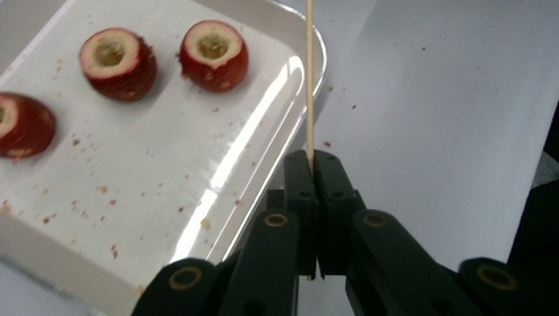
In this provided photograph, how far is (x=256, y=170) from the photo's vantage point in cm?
13.3

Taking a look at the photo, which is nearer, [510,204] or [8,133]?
[8,133]

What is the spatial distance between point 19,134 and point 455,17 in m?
0.222

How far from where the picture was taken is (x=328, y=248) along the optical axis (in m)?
0.076

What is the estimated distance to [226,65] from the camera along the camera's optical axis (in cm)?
12.3

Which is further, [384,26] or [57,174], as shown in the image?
[384,26]

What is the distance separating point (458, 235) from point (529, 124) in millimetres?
71

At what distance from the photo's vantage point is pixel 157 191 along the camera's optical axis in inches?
5.07

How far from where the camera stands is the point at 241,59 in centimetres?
12.7

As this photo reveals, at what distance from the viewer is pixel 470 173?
0.138m

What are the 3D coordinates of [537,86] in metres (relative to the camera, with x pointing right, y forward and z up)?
(0.137, 0.151, 0.038)

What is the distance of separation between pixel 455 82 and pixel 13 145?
0.209 metres

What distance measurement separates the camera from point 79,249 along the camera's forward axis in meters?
0.122

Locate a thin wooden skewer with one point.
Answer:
[307, 79]

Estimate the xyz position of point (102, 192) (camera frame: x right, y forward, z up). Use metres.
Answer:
(-0.080, 0.128, -0.016)

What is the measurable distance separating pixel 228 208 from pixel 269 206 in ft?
0.163

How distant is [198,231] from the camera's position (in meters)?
0.125

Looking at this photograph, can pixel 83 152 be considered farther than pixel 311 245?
Yes
